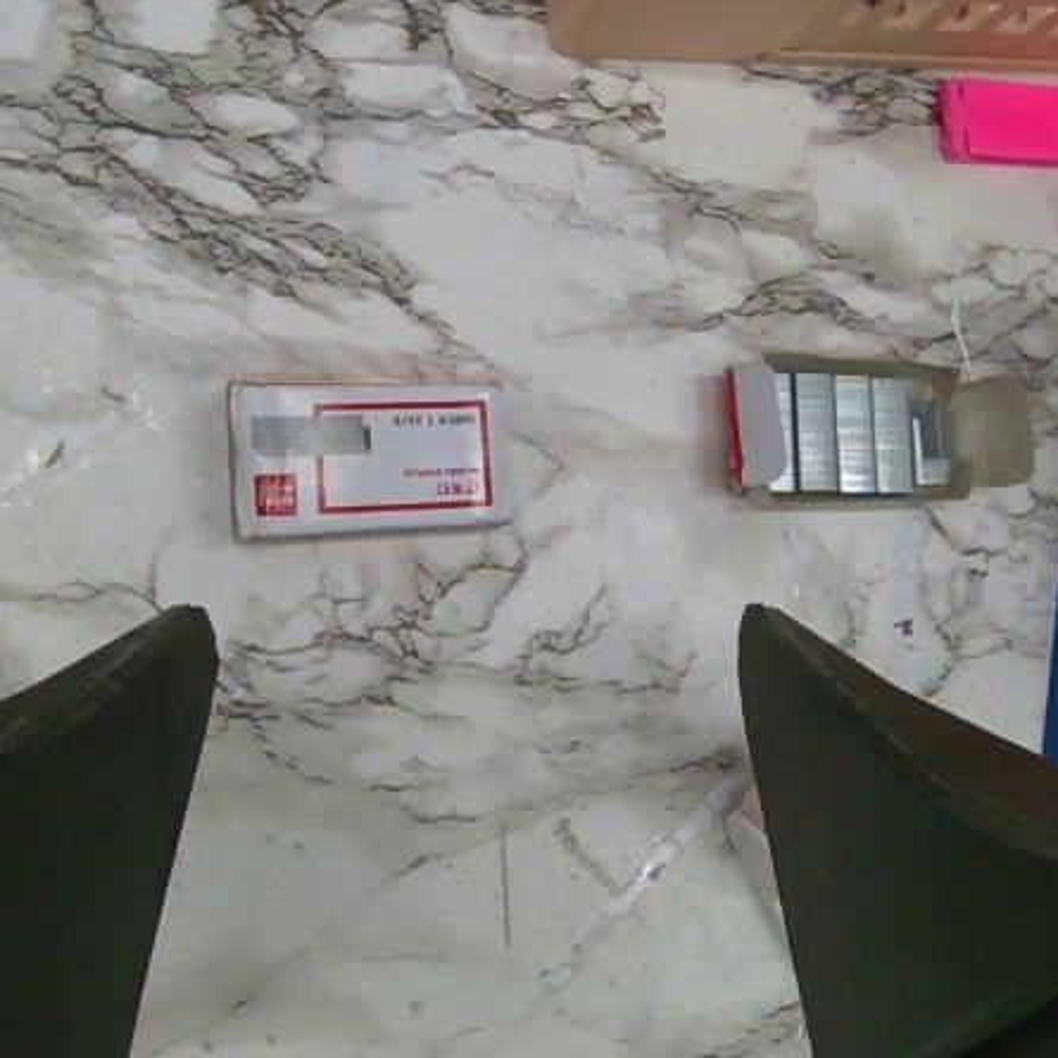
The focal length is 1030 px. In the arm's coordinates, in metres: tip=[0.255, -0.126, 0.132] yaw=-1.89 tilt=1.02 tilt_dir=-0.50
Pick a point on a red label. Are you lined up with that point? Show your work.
Red label: at (272, 486)
Spot straight below the gripper: (363, 629)
Error right in the picture ~ -0.025 m
Error up in the picture ~ 0.033 m
Picture right, in the arm's axes = (cos(yaw), sin(yaw)) = (cos(-1.89), sin(-1.89)) = (-0.314, -0.949)
Picture up, in the arm's axes = (-sin(yaw), cos(yaw)) = (0.949, -0.314)
Move = error right * picture right + error up * picture up = -0.025 * (-0.314, -0.949) + 0.033 * (0.949, -0.314) = (0.039, 0.013) m
Target = tip + move = (0.255, -0.126) + (0.039, 0.013) = (0.294, -0.113) m
Distance to move = sqrt(0.039**2 + 0.013**2) = 0.041 m
Lined up (within 0.02 m)? 0.041 >= 0.02, so no
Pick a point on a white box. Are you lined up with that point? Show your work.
White box: at (362, 457)
Spot straight below the gripper: (363, 629)
Error right in the picture ~ -0.003 m
Error up in the picture ~ 0.041 m
Picture right, in the arm's axes = (cos(yaw), sin(yaw)) = (cos(-1.89), sin(-1.89)) = (-0.314, -0.949)
Picture up, in the arm's axes = (-sin(yaw), cos(yaw)) = (0.949, -0.314)
Move = error right * picture right + error up * picture up = -0.003 * (-0.314, -0.949) + 0.041 * (0.949, -0.314) = (0.040, -0.010) m
Target = tip + move = (0.255, -0.126) + (0.040, -0.010) = (0.295, -0.136) m
Distance to move = sqrt(0.040**2 + (-0.010)**2) = 0.041 m
Lined up (within 0.02 m)? 0.041 >= 0.02, so no
